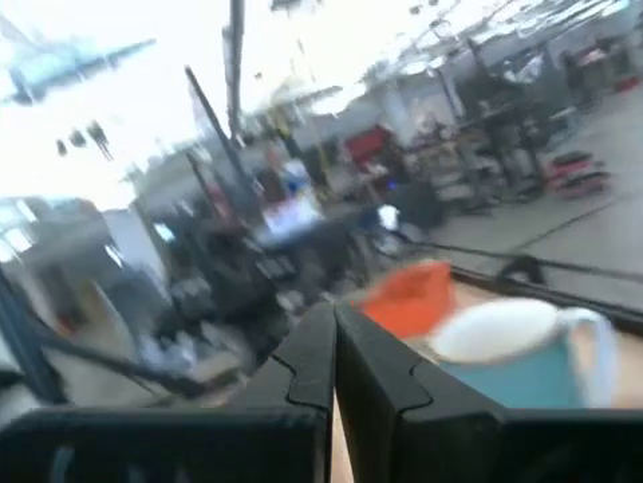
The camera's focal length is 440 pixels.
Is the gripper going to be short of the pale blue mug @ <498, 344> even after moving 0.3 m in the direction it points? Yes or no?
no
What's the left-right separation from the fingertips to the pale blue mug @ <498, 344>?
130 mm right
